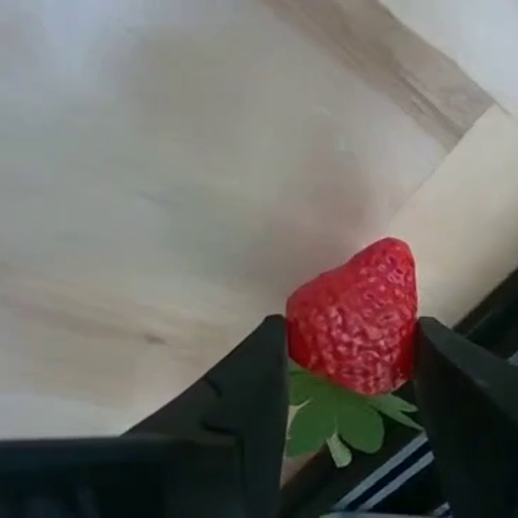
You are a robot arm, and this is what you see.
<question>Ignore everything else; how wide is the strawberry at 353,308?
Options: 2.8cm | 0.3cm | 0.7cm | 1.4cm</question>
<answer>2.8cm</answer>
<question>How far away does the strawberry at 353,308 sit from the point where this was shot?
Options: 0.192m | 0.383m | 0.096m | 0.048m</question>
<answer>0.096m</answer>
